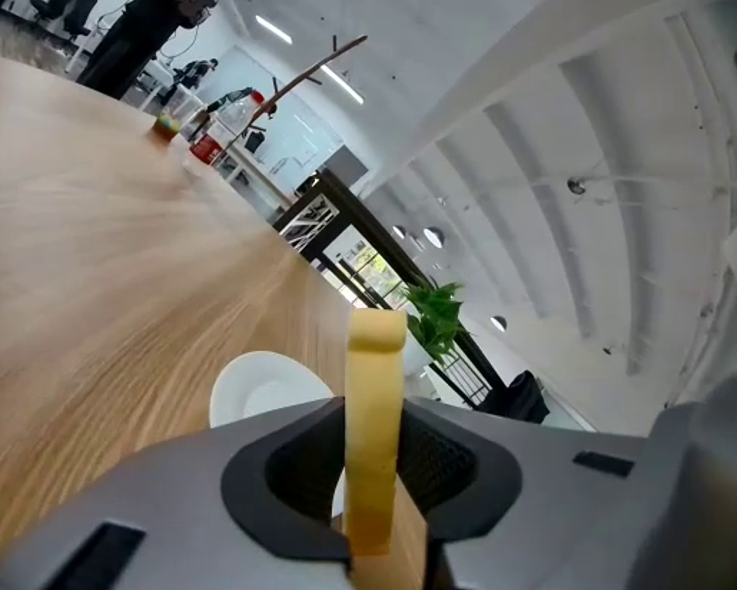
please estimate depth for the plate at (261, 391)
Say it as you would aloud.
Eighteen centimetres.

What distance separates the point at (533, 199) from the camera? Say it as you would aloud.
Three hundred five centimetres.

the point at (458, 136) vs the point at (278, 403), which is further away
The point at (458, 136).

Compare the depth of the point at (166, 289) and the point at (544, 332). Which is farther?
The point at (544, 332).

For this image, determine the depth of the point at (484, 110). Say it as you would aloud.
Two hundred forty-two centimetres.

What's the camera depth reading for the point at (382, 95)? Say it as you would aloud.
Three hundred seventy-one centimetres.

